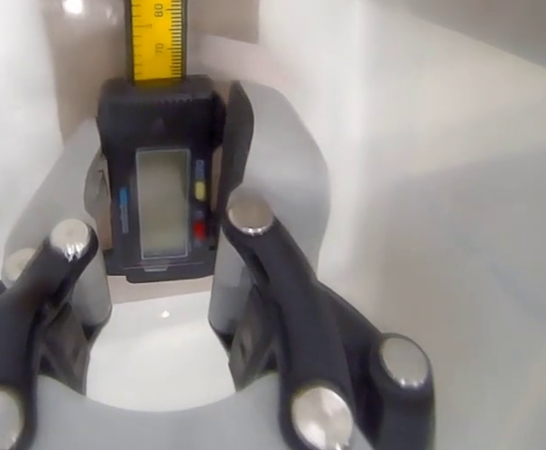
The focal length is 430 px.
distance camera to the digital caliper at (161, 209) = 11.7 centimetres.
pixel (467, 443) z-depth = 15.5 centimetres.
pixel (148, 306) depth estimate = 17.8 centimetres.
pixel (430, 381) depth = 8.0 centimetres.
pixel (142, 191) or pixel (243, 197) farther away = Pixel (142, 191).
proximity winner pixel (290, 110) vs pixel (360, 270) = Pixel (290, 110).
